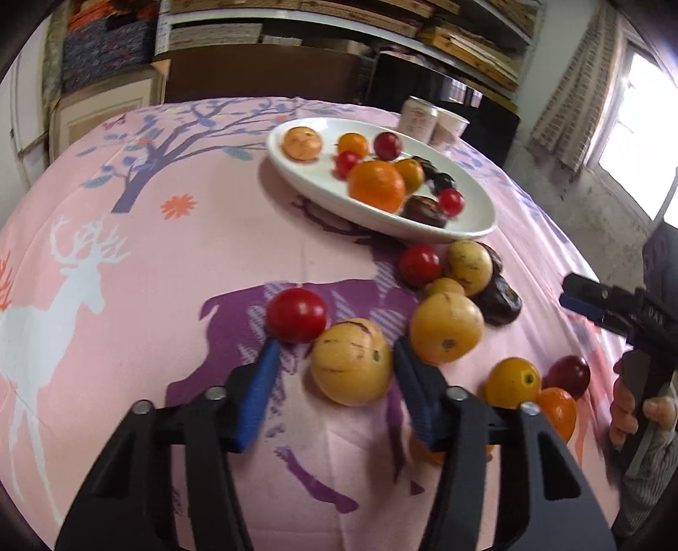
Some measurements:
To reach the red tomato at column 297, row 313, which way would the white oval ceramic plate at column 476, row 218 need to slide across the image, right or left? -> Left.
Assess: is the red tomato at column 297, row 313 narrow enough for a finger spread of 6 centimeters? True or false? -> True.
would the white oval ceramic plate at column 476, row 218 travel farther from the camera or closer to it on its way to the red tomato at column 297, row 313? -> Closer.
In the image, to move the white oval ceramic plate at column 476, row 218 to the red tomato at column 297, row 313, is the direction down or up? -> Down.
